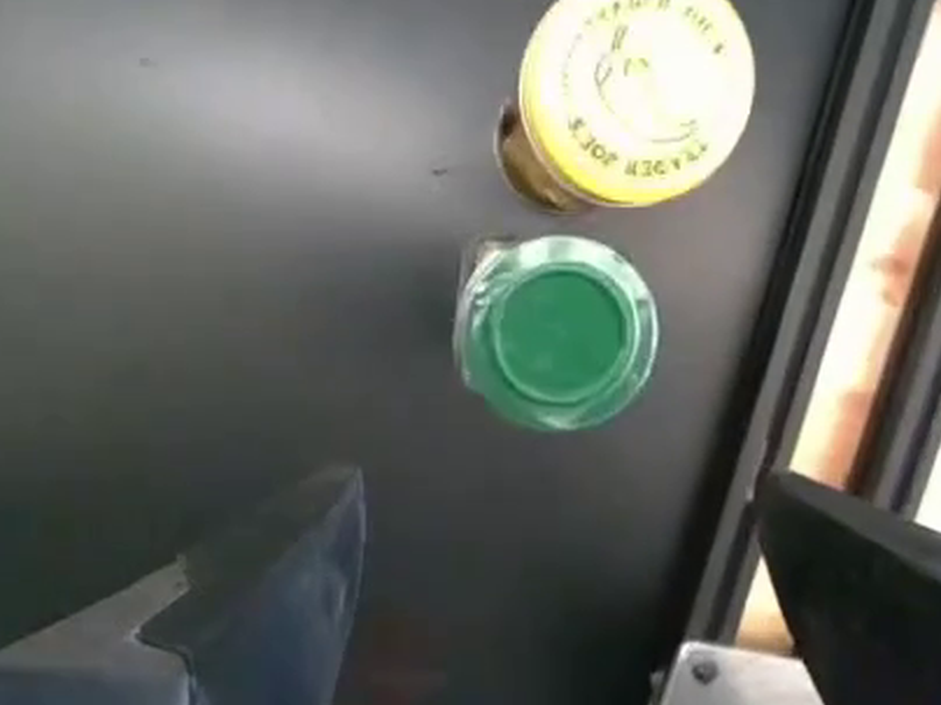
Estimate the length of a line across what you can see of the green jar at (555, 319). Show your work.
Physical size ~ 4.5 cm
Opposite edges: (555, 236), (555, 431)
Size in the image = 431 - 236 = 195 px
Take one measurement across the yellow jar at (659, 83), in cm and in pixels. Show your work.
Physical size ~ 5.2 cm
Opposite edges: (520, 83), (753, 83)
Size in the image = 753 - 520 = 233 px
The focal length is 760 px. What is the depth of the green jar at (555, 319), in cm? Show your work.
Distance from the camera = focal length * physical size / size in the image = 760 * 4.5 / 195 = 17.5 cm
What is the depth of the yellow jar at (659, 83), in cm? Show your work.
Distance from the camera = focal length * physical size / size in the image = 760 * 5.2 / 233 = 17.0 cm
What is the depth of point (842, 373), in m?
0.300
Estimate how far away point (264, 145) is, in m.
0.271
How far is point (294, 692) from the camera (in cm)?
8.5
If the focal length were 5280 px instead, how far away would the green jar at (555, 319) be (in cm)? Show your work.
Distance from the camera = focal length * physical size / size in the image = 5280 * 4.5 / 195 = 121.8 cm
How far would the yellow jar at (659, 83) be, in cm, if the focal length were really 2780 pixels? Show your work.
Distance from the camera = focal length * physical size / size in the image = 2780 * 5.2 / 233 = 62.0 cm
